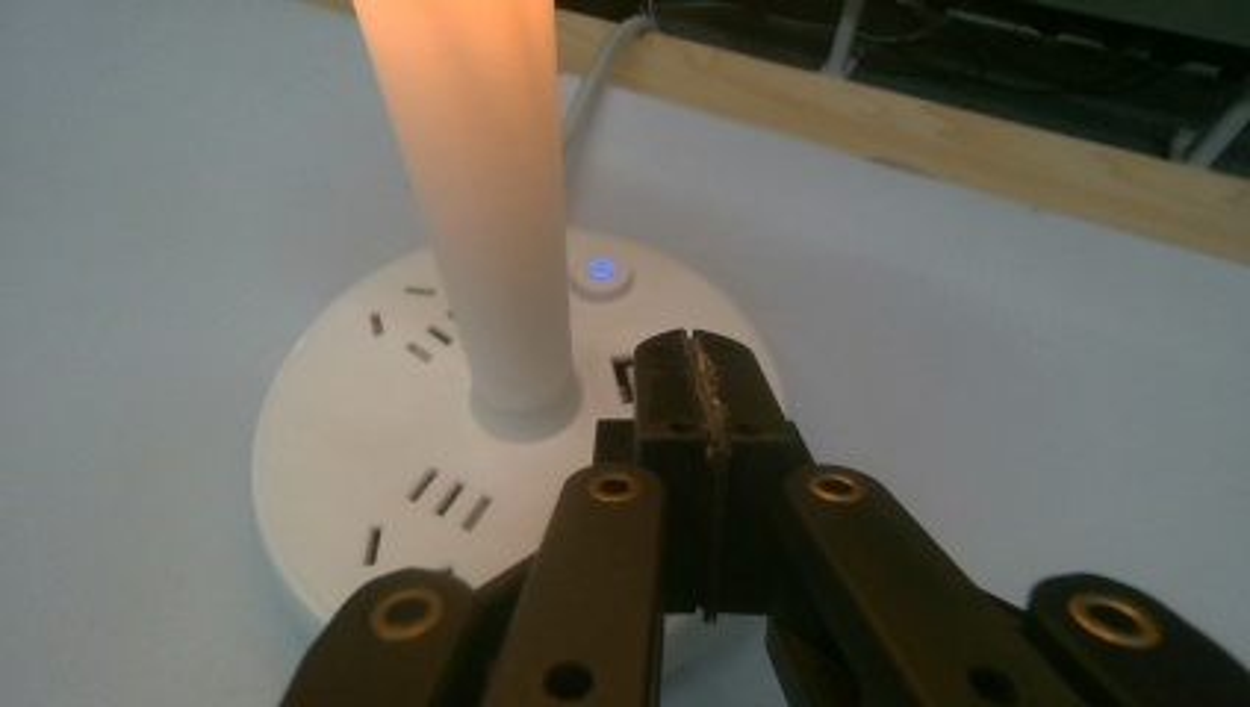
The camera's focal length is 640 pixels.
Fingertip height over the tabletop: 5.5 centimeters
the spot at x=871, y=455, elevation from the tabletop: 0.0 centimeters
